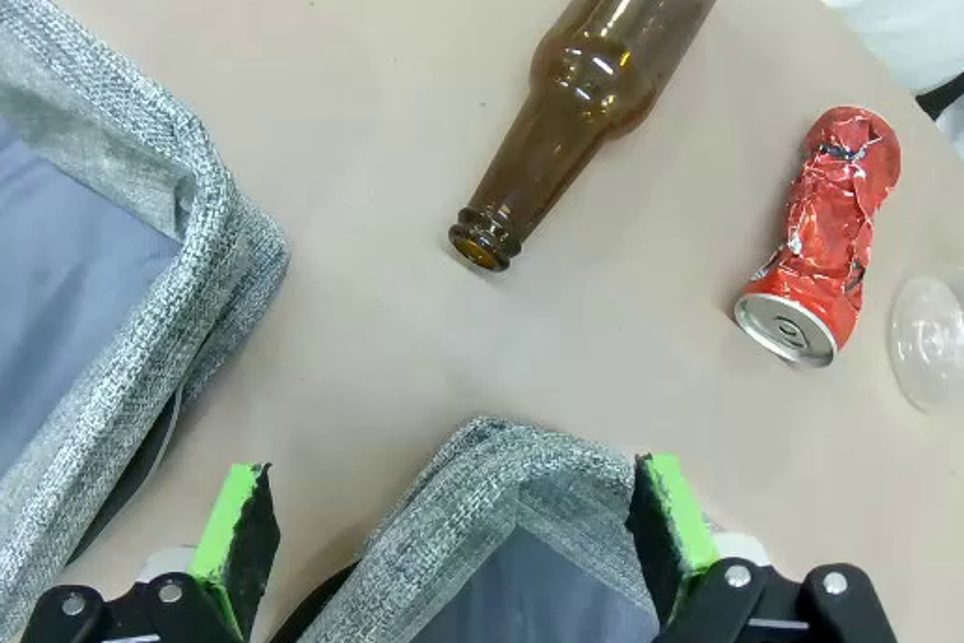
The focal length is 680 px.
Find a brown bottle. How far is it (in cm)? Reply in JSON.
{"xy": [589, 79], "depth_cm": 25.3}
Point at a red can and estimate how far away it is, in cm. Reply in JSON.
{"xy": [819, 232], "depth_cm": 27.4}
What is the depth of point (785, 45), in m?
0.328
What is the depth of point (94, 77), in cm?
16.1
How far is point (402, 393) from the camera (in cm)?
26.7
